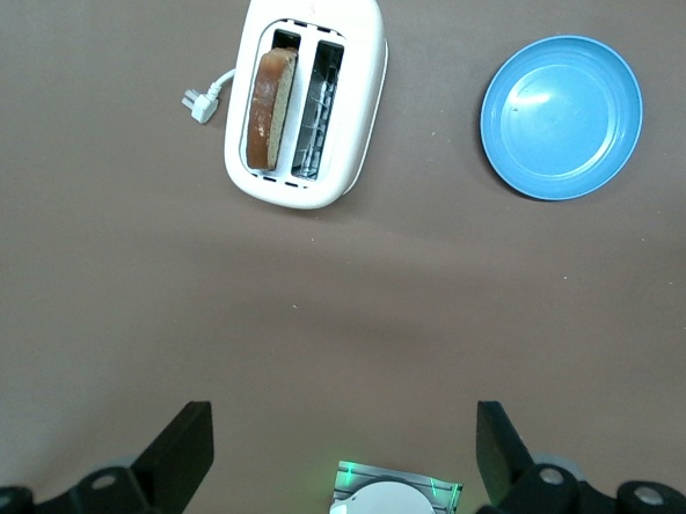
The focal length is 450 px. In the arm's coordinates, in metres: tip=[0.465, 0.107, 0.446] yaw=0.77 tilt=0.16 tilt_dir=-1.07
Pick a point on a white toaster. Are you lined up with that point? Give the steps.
White toaster: at (313, 10)
Where the gripper would land: (380, 207)
Error right in the picture ≈ -0.053 m
Error up in the picture ≈ 0.206 m
Picture right, in the arm's axes = (cos(yaw), sin(yaw)) = (cos(0.77), sin(0.77)) = (0.718, 0.696)
Picture up, in the arm's axes = (-sin(yaw), cos(yaw)) = (-0.696, 0.718)
Move = error right * picture right + error up * picture up = -0.053 * (0.718, 0.696) + 0.206 * (-0.696, 0.718) = (-0.181, 0.111) m
Goal = tip + move = (0.465, 0.107) + (-0.181, 0.111) = (0.284, 0.218) m
Length of the move = sqrt((-0.181)^2 + 0.111^2) = 0.212 m
Lined up (within 0.02 m)? 0.212 >= 0.02, so no
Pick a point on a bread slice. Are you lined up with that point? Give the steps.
Bread slice: at (274, 79)
Where the gripper would land: (380, 207)
Error right in the picture ≈ -0.079 m
Error up in the picture ≈ 0.142 m
Picture right, in the arm's axes = (cos(yaw), sin(yaw)) = (cos(0.77), sin(0.77)) = (0.718, 0.696)
Picture up, in the arm's axes = (-sin(yaw), cos(yaw)) = (-0.696, 0.718)
Move = error right * picture right + error up * picture up = -0.079 * (0.718, 0.696) + 0.142 * (-0.696, 0.718) = (-0.156, 0.047) m
Goal = tip + move = (0.465, 0.107) + (-0.156, 0.047) = (0.309, 0.154) m
Length of the move = sqrt((-0.156)^2 + 0.047^2) = 0.163 m
Lined up (within 0.02 m)? 0.163 >= 0.02, so no
